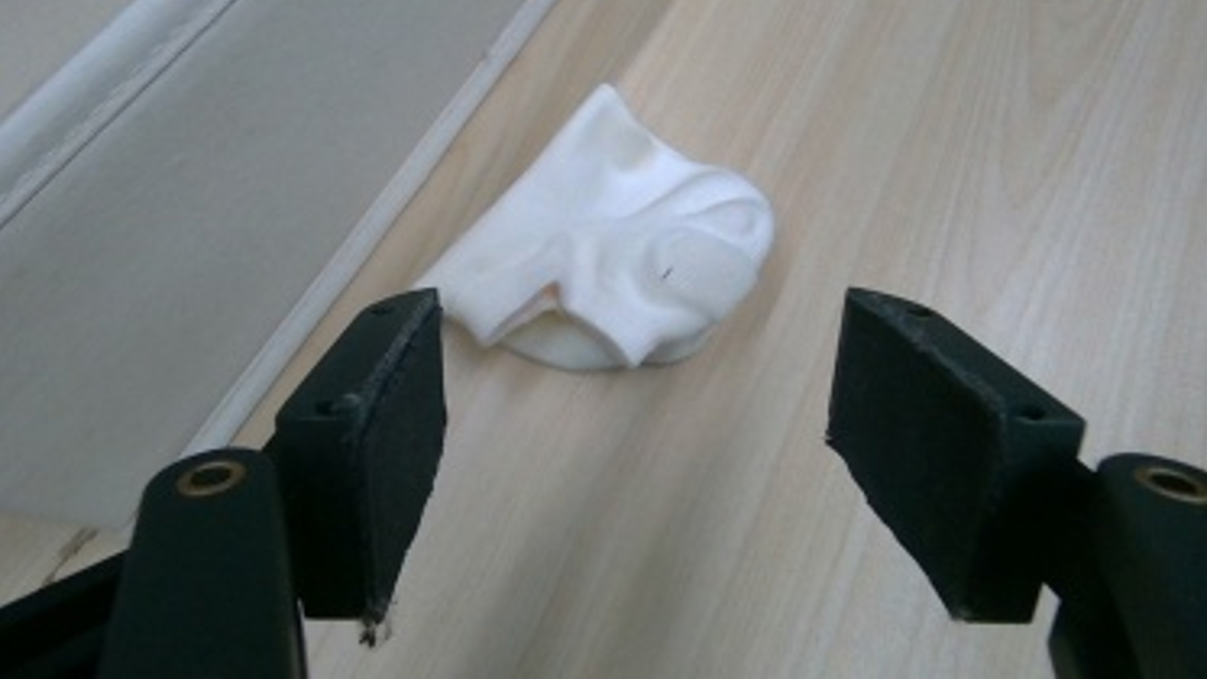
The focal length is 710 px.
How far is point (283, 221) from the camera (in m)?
0.185
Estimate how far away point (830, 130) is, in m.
0.232
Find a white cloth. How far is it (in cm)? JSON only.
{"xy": [597, 276], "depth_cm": 19.1}
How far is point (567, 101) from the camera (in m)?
0.243
